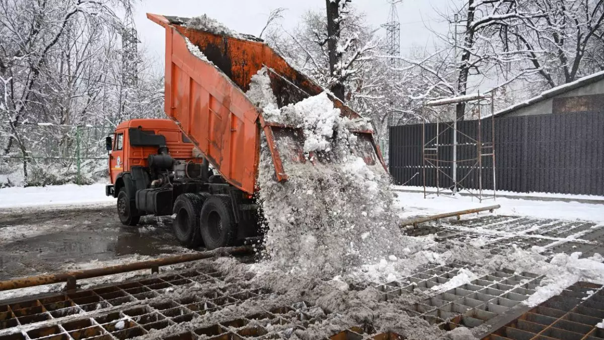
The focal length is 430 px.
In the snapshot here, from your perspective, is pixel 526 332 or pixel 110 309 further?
pixel 110 309

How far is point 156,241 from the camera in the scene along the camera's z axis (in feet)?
27.7

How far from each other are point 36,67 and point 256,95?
17.0 m

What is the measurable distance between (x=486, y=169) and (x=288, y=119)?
38.9ft

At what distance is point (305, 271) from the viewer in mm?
5105

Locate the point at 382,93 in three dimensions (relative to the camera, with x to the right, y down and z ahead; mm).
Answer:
(4968, -4703, 26891)

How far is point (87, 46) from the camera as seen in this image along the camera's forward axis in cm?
2231

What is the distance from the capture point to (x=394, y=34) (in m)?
32.4

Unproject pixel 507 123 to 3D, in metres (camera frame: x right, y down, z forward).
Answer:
(7.19, -1.64, 15.20)

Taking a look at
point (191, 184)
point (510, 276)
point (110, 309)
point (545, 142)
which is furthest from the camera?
point (545, 142)

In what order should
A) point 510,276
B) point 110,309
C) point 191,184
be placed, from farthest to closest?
point 191,184 > point 510,276 > point 110,309

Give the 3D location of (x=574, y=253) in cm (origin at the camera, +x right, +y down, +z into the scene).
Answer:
(378, 115, 602)

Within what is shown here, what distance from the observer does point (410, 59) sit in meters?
19.7

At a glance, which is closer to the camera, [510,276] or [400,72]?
[510,276]

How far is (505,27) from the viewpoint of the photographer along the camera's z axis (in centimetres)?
1931

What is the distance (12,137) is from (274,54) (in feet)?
50.4

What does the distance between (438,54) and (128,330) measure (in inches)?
774

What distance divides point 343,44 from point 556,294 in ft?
51.1

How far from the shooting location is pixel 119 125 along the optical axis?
36.2 feet

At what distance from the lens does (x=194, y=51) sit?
709 cm

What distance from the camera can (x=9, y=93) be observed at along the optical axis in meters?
18.8

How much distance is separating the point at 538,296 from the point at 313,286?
7.68 feet

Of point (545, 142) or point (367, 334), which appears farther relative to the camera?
point (545, 142)
